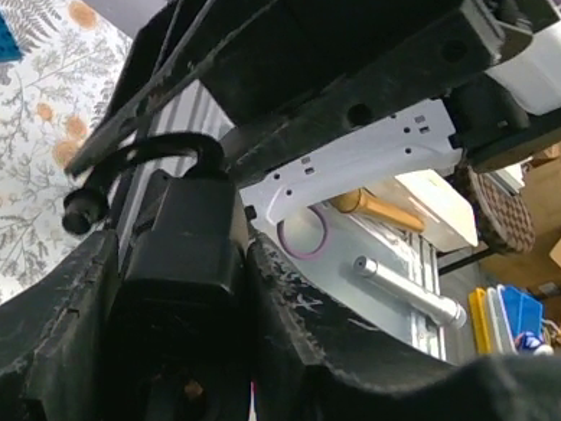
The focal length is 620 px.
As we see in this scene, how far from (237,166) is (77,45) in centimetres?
59.9

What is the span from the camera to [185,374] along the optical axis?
0.372 feet

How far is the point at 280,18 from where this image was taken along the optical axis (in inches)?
7.78

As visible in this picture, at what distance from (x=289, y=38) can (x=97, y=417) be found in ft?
0.44

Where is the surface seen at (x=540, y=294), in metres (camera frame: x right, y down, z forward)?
(1.308, 0.423, 3.446)

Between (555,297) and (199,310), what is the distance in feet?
12.02

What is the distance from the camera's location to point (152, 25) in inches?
8.86

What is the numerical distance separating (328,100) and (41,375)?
0.474 feet

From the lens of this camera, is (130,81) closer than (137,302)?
No

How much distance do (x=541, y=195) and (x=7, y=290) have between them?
121.28 inches

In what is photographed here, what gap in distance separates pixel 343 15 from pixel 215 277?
0.12 meters

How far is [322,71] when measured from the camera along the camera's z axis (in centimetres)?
20.3

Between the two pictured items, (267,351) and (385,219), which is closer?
(267,351)

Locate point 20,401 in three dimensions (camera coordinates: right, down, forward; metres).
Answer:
(-0.027, 0.020, 0.062)

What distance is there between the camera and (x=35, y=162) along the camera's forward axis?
23.79 inches

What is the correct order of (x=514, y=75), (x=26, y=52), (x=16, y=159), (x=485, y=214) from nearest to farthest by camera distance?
(x=514, y=75) → (x=16, y=159) → (x=26, y=52) → (x=485, y=214)

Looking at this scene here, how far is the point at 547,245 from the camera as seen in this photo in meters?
3.11

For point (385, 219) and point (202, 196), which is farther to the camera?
point (385, 219)

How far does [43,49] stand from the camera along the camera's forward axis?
67.3 cm

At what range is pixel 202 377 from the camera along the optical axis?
0.376 ft

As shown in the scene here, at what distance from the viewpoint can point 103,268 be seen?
4.50 inches

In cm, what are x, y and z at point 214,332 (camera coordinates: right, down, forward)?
(-1.2, 2.2, 11.3)

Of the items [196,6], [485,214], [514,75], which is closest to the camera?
[196,6]
